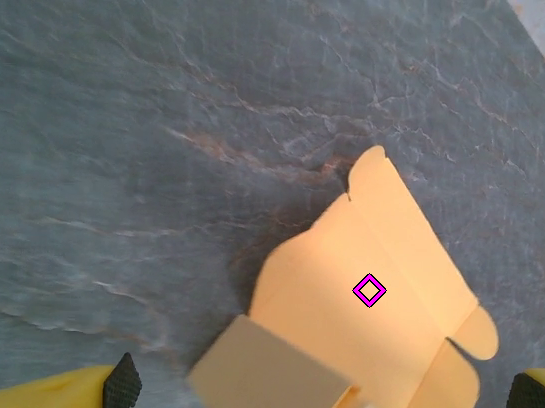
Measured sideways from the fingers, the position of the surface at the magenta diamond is 33 mm to the right.
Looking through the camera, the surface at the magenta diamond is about 261 mm away.
